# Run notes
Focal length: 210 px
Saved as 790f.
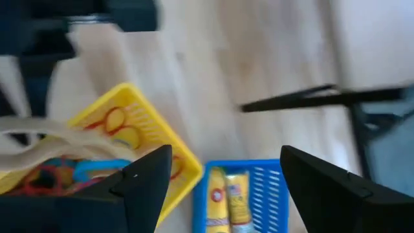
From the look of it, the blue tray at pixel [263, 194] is 27.3 cm from the camera.
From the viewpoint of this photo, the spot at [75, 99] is 20.9 cm away.
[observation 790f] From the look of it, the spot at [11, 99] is 18.4 cm from the camera.
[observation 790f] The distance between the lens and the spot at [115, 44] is 22.6 cm.
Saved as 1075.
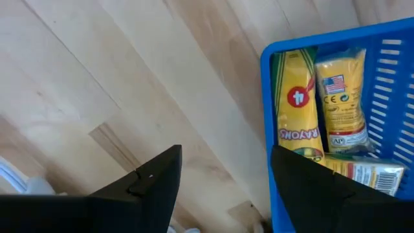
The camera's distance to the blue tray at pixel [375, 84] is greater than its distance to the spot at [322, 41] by 5.7 cm.
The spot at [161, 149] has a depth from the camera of 20.3 cm.
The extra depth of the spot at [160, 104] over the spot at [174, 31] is 2.4 cm.
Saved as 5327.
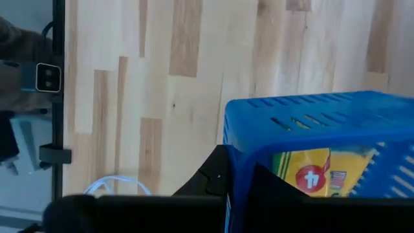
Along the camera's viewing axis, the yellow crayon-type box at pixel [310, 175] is 13.9 cm out.
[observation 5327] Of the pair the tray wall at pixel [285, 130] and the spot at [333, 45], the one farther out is the spot at [333, 45].
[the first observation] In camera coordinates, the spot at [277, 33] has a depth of 33.0 cm.
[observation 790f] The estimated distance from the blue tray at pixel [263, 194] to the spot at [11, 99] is 28.5 cm.
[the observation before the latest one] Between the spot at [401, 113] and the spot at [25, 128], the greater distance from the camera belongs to the spot at [25, 128].
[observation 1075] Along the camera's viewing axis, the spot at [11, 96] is 18.1 cm out.
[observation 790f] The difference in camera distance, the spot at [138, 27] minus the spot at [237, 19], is -17.0 cm.
